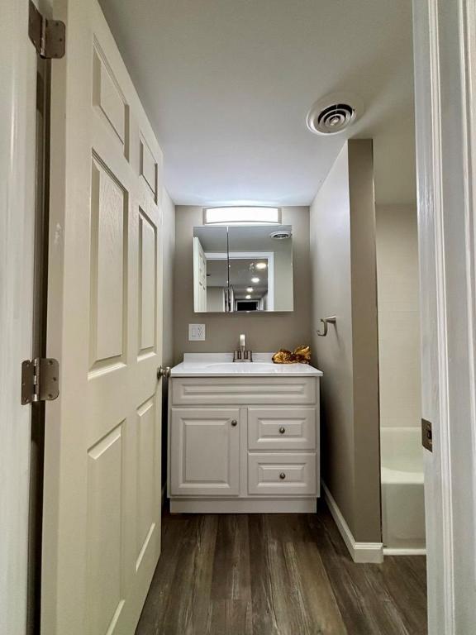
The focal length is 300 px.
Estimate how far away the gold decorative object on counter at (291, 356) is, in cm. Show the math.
Edge pixels: (272, 355), (310, 354)
Real size ≈ 29.3 cm
Apparent size = sqrt((310 - 272)^2 + (355 - 354)^2) = 38 px
Distance = focal length * real size / apparent size = 300 * 29.3 / 38 = 231.3 cm
